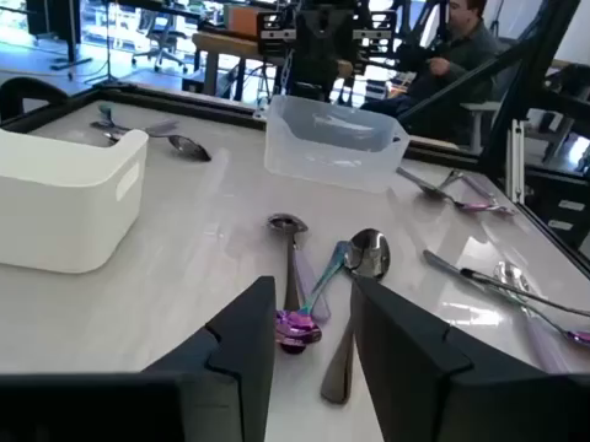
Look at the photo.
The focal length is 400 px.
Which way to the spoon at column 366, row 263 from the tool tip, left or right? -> right
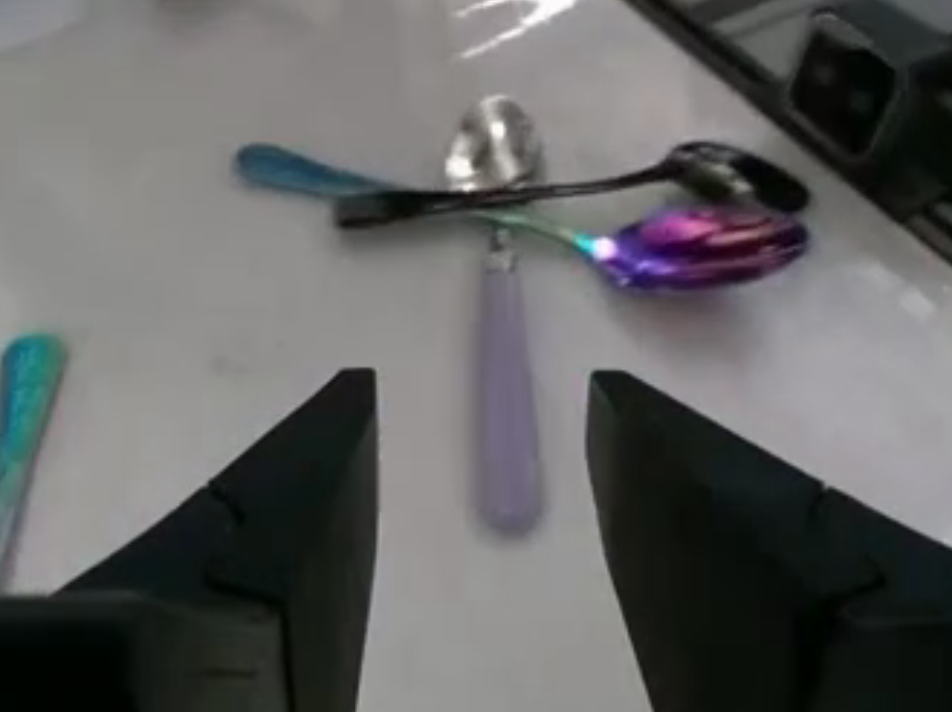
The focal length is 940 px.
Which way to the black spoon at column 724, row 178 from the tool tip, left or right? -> right
